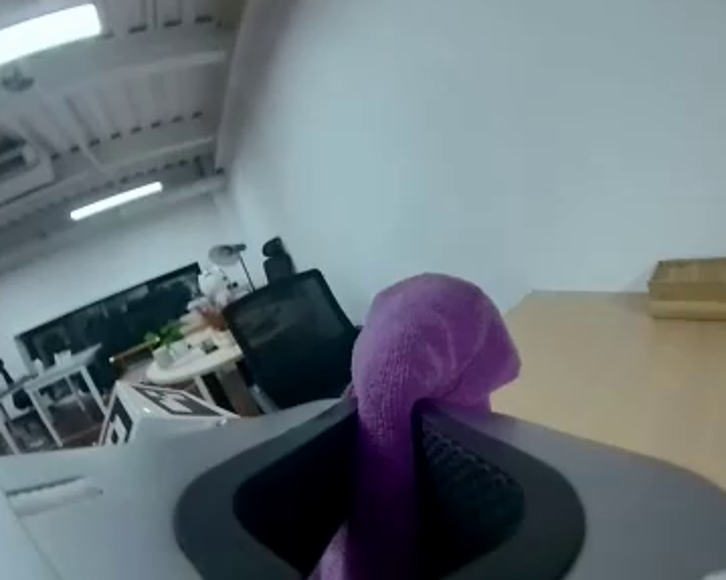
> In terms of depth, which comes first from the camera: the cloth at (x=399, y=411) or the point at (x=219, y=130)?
The cloth at (x=399, y=411), by the look of it.
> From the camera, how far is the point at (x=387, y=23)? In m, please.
It's roughly 0.786 metres from the lens.
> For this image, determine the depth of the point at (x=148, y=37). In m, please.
Somewhere near 1.458 metres.
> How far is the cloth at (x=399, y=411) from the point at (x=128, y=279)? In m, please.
I'd say 5.201 metres.
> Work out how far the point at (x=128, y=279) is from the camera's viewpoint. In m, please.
About 3.977 metres.
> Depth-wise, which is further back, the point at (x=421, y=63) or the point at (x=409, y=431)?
The point at (x=421, y=63) is the farther one.
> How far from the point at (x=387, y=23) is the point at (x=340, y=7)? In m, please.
Around 0.306 metres, point to point.
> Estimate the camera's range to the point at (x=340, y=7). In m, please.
0.904 metres or so.
